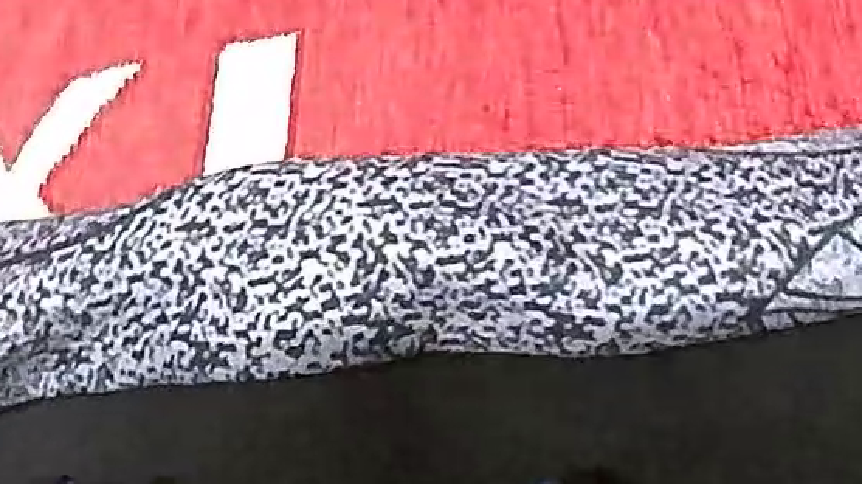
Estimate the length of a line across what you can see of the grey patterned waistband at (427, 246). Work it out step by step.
Actual size ~ 2.6 cm
Edge pixels: (417, 157), (440, 351)
Size in pixels = sqrt((440 - 417)**2 + (351 - 157)**2) = 195 px
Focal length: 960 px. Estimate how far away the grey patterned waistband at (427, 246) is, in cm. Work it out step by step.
Depth = focal length * actual size / size in pixels = 960 * 2.6 / 195 = 12.8 cm
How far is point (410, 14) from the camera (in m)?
0.175
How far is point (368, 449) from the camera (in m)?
0.127
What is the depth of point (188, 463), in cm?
13.2
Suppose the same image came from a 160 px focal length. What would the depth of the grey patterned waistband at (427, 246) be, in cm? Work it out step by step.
Depth = focal length * actual size / size in pixels = 160 * 2.6 / 195 = 2.1 cm
